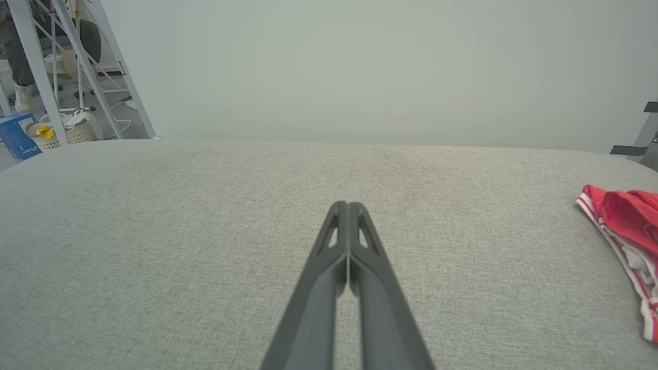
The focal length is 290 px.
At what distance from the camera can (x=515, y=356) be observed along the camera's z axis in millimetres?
179

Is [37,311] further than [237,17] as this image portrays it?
No

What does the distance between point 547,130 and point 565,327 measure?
0.480 meters

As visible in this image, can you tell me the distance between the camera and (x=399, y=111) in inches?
21.98

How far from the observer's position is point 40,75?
944 millimetres

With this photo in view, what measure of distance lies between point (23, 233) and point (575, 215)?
1.904ft

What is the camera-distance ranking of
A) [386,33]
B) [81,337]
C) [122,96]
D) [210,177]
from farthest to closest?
[122,96] > [386,33] > [210,177] > [81,337]

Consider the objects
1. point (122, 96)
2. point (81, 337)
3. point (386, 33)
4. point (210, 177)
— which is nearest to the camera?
point (81, 337)

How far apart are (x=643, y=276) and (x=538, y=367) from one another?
0.127 meters

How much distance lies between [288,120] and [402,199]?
0.370m

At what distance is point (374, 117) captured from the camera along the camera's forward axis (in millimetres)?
572

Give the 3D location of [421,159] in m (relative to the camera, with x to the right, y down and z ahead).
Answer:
(0.125, -0.034, 0.391)

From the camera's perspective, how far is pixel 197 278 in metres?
0.244

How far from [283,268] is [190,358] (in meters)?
0.087

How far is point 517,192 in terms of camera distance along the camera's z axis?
314 millimetres

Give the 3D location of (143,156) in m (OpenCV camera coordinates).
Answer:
(-0.284, -0.043, 0.447)

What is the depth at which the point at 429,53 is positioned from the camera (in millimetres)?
497

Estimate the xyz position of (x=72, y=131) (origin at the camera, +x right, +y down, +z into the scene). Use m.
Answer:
(-1.094, -0.229, 1.231)

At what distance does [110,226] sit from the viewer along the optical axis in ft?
1.008

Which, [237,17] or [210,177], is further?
[237,17]

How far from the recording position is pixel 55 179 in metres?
0.409

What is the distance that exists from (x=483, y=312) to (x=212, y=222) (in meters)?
0.256
